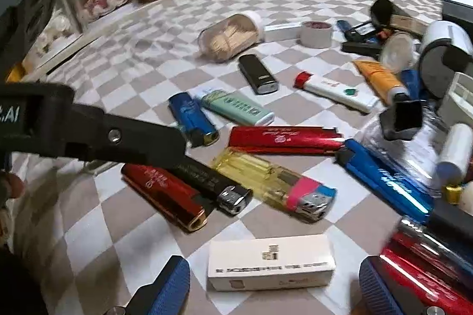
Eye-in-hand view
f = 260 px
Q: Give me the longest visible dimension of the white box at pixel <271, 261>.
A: 5.5 cm.
